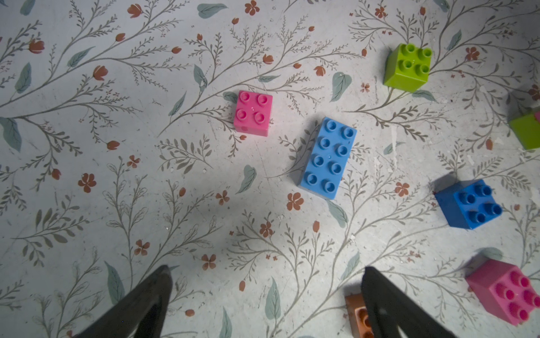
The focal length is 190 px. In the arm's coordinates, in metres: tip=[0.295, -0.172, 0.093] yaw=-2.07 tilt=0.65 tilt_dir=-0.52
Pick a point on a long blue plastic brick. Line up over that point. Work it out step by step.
Long blue plastic brick: at (325, 167)
Spot straight below the gripper: (268, 245)
Gap right in the picture ≈ 0.049 m
Gap up in the picture ≈ 0.064 m
Picture right, in the arm's axes = (cos(yaw), sin(yaw)) = (cos(-2.07), sin(-2.07)) = (-0.479, -0.878)
Picture up, in the arm's axes = (-sin(yaw), cos(yaw)) = (0.878, -0.479)
Move = gap right × picture right + gap up × picture up = 0.049 × (-0.479, -0.878) + 0.064 × (0.878, -0.479) = (0.033, -0.074) m
Target = tip + move = (0.295, -0.172) + (0.033, -0.074) = (0.328, -0.246) m
Length of the move = √(0.033² + (-0.074)²) = 0.081 m
Lined up already (within 0.02 m)? 0.081 ≥ 0.02, so no
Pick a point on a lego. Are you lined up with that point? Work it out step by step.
Lego: at (409, 60)
Spot straight below the gripper: (268, 245)
Gap right in the picture ≈ 0.132 m
Gap up in the picture ≈ 0.157 m
Picture right, in the arm's axes = (cos(yaw), sin(yaw)) = (cos(-2.07), sin(-2.07)) = (-0.479, -0.878)
Picture up, in the arm's axes = (-sin(yaw), cos(yaw)) = (0.878, -0.479)
Move = gap right × picture right + gap up × picture up = 0.132 × (-0.479, -0.878) + 0.157 × (0.878, -0.479) = (0.075, -0.191) m
Target = tip + move = (0.295, -0.172) + (0.075, -0.191) = (0.370, -0.363) m
Length of the move = √(0.075² + (-0.191)²) = 0.205 m
Lined up (within 0.02 m)? 0.205 ≥ 0.02, so no
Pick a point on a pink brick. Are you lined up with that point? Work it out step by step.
Pink brick: at (254, 106)
Spot straight below the gripper: (268, 245)
Gap right in the picture ≈ -0.013 m
Gap up in the picture ≈ 0.116 m
Picture right, in the arm's axes = (cos(yaw), sin(yaw)) = (cos(-2.07), sin(-2.07)) = (-0.479, -0.878)
Picture up, in the arm's axes = (-sin(yaw), cos(yaw)) = (0.878, -0.479)
Move = gap right × picture right + gap up × picture up = -0.013 × (-0.479, -0.878) + 0.116 × (0.878, -0.479) = (0.108, -0.044) m
Target = tip + move = (0.295, -0.172) + (0.108, -0.044) = (0.403, -0.216) m
Length of the move = √(0.108² + (-0.044)²) = 0.117 m
Lined up (within 0.02 m)? 0.117 ≥ 0.02, so no
